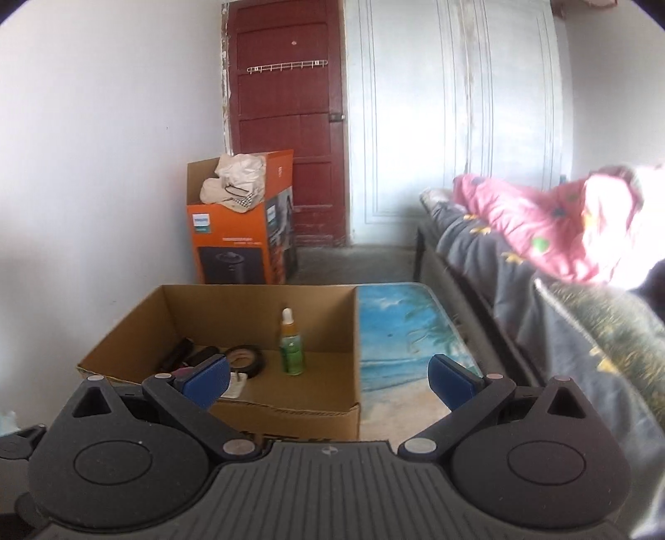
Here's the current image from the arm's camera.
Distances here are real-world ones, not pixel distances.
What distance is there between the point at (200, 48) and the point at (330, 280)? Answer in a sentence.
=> I get 1.62 metres.
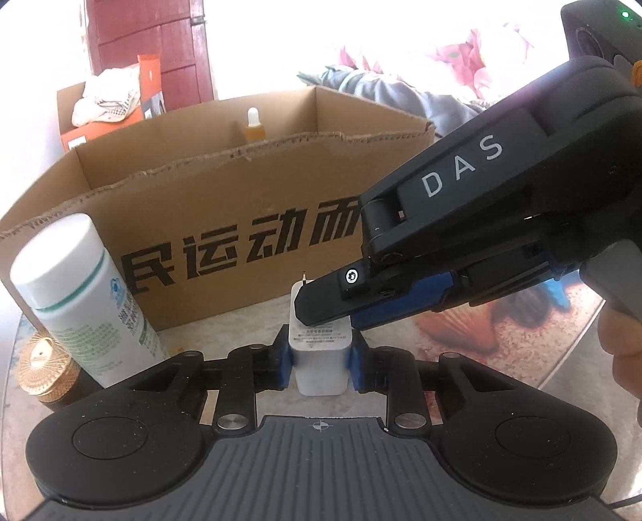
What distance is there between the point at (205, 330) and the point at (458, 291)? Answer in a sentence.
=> I get 0.16 metres.
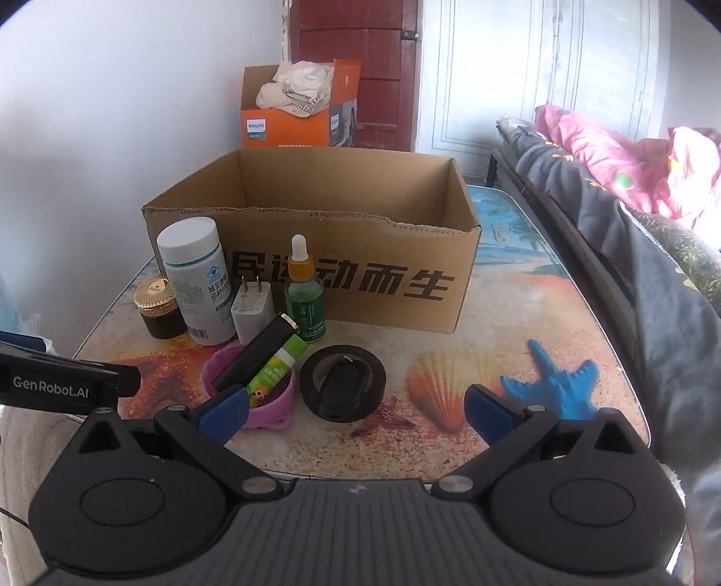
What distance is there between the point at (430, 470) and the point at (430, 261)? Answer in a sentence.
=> I get 0.15 metres.
